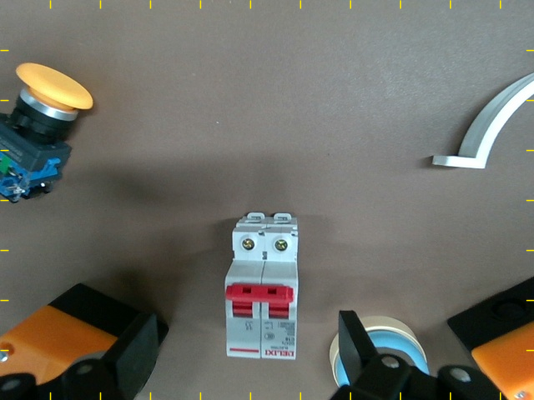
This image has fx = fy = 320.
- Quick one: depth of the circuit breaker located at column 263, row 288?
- 0.152 m
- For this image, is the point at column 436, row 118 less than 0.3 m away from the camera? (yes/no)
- yes
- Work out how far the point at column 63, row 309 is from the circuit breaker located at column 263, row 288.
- 0.145 m
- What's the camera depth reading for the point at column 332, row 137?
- 0.202 m
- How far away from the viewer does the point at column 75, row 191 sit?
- 0.222 m
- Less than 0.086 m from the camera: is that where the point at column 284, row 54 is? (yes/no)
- no
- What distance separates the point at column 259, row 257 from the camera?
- 0.177 m
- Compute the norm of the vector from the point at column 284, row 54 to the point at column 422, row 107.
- 0.089 m
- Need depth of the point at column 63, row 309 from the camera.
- 0.208 m
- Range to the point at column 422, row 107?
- 0.194 m
